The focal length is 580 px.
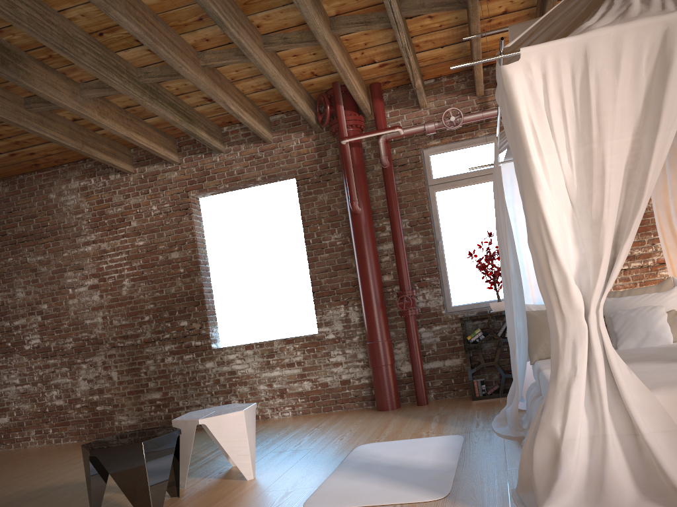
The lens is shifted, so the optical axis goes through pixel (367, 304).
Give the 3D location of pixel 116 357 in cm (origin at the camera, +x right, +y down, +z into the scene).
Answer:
(-301, 64, 700)

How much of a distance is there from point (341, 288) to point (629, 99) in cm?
420

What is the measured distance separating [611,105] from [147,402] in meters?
6.07

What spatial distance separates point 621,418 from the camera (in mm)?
2561

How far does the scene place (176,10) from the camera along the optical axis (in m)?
4.35

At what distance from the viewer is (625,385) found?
8.26ft

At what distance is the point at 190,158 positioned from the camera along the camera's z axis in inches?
266

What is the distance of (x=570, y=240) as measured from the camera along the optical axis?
2.61 metres

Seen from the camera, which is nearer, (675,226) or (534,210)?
(534,210)

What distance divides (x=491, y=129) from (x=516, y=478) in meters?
3.97

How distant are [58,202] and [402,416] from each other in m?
4.97

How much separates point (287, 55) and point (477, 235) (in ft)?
8.50

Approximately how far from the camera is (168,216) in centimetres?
682

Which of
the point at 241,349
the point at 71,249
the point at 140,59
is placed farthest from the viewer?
the point at 71,249

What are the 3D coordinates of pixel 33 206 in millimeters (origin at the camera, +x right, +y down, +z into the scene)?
(-4128, -1206, 7196)

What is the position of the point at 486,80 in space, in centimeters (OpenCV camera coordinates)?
(123, -232, 604)

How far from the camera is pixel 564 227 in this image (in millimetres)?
2587

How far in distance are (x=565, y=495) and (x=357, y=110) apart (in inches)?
185

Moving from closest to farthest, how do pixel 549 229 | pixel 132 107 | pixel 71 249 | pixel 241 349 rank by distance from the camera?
pixel 549 229
pixel 132 107
pixel 241 349
pixel 71 249

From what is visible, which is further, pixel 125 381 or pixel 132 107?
pixel 125 381

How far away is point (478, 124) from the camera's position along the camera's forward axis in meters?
6.07

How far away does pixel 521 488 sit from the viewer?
288 cm

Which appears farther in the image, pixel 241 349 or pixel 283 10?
pixel 241 349
